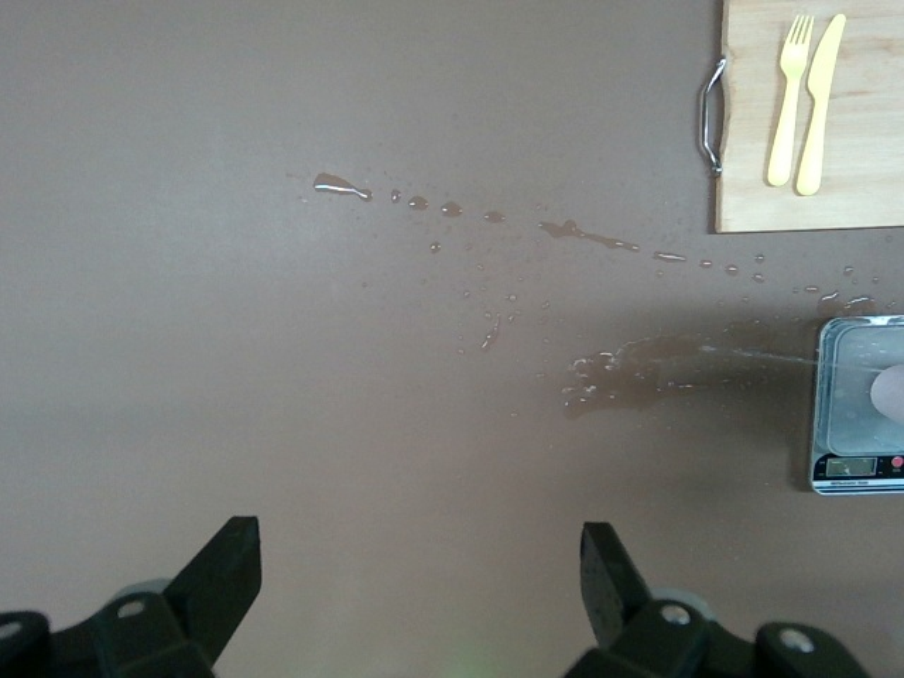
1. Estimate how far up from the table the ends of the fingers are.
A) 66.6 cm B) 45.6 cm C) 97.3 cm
B) 45.6 cm
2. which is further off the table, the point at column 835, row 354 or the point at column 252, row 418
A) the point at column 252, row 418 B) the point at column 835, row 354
B) the point at column 835, row 354
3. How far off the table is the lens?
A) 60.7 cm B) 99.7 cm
A) 60.7 cm
